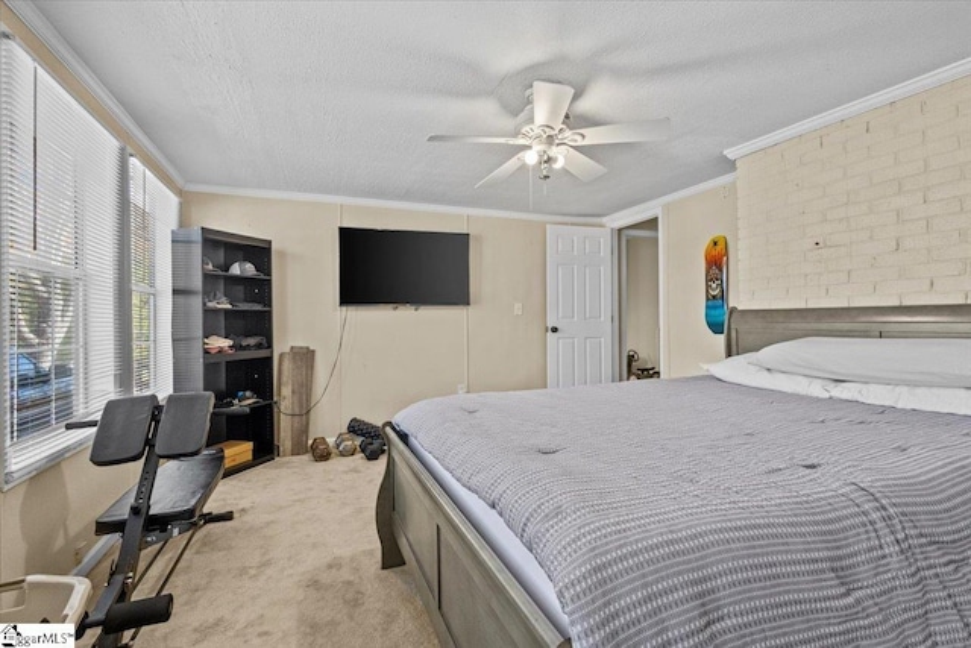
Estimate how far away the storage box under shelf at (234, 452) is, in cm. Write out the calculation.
Edges: (214, 446), (253, 446)
Physical span ≈ 30.4 cm
Span in the image = 253 - 214 = 39 px
Focal length ≈ 470 px
Depth = focal length × physical span / span in the image = 470 × 30.4 / 39 = 366.4 cm
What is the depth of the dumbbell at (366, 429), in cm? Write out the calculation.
Edges: (347, 423), (381, 436)
Physical span ≈ 33.1 cm
Span in the image = √((381 - 347)² + (436 - 423)²) = 36 px
Depth = focal length × physical span / span in the image = 470 × 33.1 / 36 = 432.1 cm
